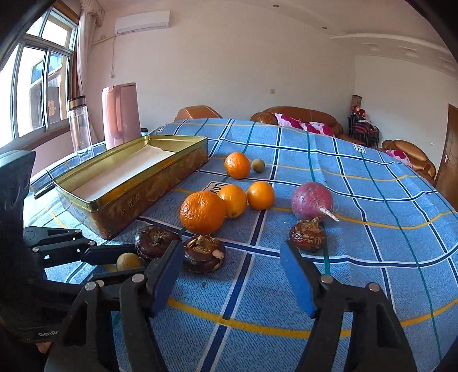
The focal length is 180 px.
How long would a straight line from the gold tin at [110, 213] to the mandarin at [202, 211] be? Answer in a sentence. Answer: The distance from the gold tin at [110, 213] to the mandarin at [202, 211] is 4.2 in.
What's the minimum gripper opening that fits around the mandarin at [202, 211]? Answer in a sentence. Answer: The real width of the mandarin at [202, 211] is roughly 1.8 in.
